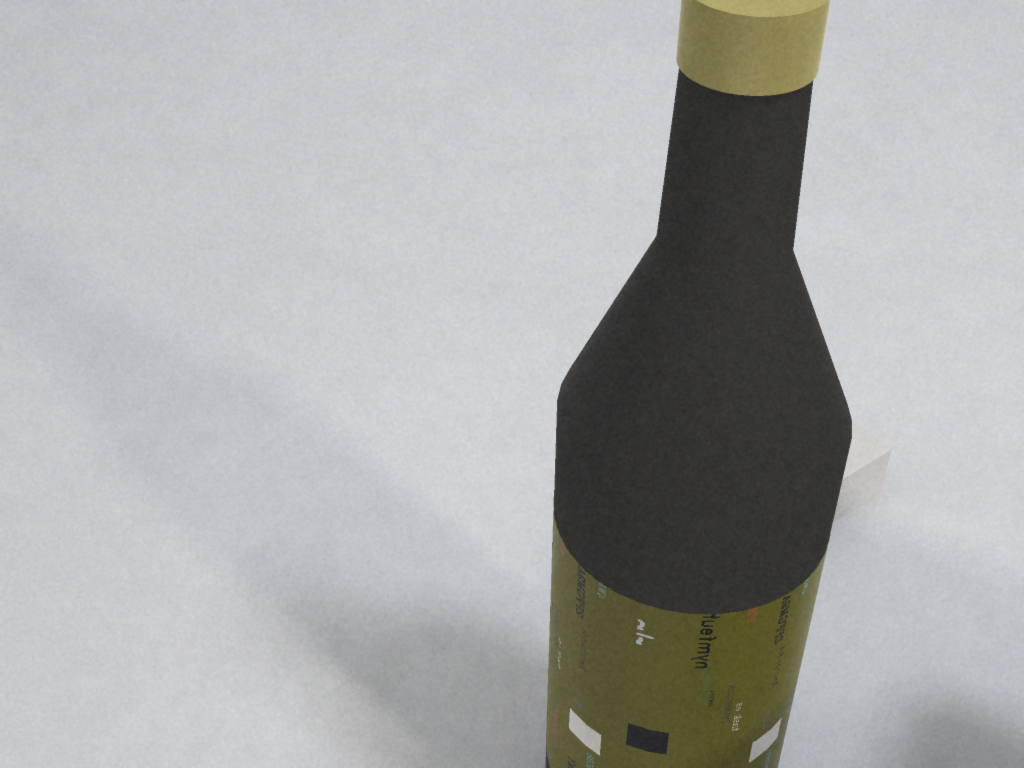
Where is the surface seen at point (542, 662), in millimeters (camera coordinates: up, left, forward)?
(-108, -12, 514)

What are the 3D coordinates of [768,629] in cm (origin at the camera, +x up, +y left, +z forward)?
(-6.5, -6.7, 35.0)

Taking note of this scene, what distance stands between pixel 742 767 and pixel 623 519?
10.9cm

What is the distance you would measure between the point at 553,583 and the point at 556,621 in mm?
12

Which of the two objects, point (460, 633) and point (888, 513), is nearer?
point (460, 633)

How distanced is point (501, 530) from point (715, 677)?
22.0cm

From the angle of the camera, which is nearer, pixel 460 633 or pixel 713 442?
pixel 713 442

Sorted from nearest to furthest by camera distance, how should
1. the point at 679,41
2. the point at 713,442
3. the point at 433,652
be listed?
the point at 679,41 < the point at 713,442 < the point at 433,652

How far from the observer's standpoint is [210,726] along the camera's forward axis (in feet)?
1.612

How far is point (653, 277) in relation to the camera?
1.018ft

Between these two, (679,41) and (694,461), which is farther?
(694,461)

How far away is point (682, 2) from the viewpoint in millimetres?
272

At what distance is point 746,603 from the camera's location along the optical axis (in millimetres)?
339

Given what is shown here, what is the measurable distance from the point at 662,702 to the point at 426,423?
10.89 inches

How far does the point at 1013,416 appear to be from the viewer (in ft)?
2.049

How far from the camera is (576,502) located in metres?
0.341

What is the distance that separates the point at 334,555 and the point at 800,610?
0.823 feet

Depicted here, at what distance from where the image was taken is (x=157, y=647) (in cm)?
51.9

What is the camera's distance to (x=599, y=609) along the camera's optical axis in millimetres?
354

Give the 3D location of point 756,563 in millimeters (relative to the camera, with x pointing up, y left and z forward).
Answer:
(-44, -60, 329)

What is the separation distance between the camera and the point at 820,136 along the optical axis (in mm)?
824

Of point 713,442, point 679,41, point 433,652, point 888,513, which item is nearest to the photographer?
point 679,41

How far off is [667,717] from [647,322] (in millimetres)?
121
